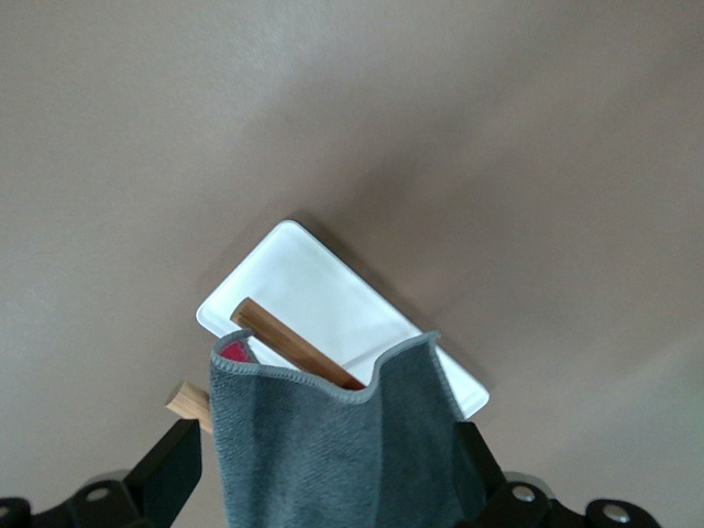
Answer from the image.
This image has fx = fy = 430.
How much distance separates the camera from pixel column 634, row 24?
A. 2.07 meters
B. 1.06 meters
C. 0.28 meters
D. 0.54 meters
C
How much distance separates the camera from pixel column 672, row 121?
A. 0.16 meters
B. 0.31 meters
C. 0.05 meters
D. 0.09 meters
B
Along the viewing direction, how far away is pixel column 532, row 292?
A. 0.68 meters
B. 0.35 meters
B
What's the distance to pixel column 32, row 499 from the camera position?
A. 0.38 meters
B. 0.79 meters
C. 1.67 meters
A
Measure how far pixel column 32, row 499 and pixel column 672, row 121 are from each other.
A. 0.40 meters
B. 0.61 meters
B
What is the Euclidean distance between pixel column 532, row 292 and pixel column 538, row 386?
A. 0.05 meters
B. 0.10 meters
B
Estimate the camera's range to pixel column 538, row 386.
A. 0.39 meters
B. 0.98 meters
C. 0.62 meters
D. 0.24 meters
A
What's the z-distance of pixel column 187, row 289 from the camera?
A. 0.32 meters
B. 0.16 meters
A
